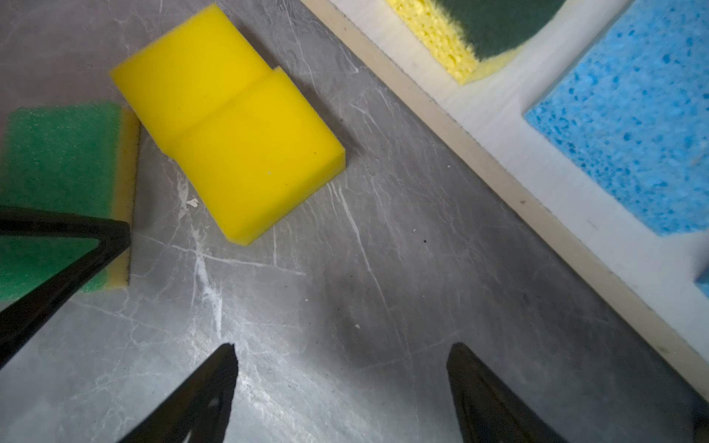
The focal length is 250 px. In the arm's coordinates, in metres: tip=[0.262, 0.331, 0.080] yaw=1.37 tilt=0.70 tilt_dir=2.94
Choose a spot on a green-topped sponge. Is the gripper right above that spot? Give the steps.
Green-topped sponge: pixel (70, 148)
Going straight down, the gripper lands at: (344, 324)
Gap right in the picture: about -0.174 m
Gap up in the picture: about 0.103 m
Picture right, in the arm's axes = (cos(yaw), sin(yaw)) = (cos(1.37), sin(1.37)) = (0.199, 0.980)
Picture up, in the arm's axes = (-sin(yaw), cos(yaw)) = (-0.980, 0.199)
Move = gap right * picture right + gap up * picture up = -0.174 * (0.199, 0.980) + 0.103 * (-0.980, 0.199) = (-0.136, -0.150) m
Goal = tip + move = (0.262, 0.331) + (-0.136, -0.150) = (0.126, 0.181) m
Length of the move = sqrt((-0.136)^2 + (-0.150)^2) = 0.202 m
Lined up (within 0.02 m)? 0.202 >= 0.02, so no
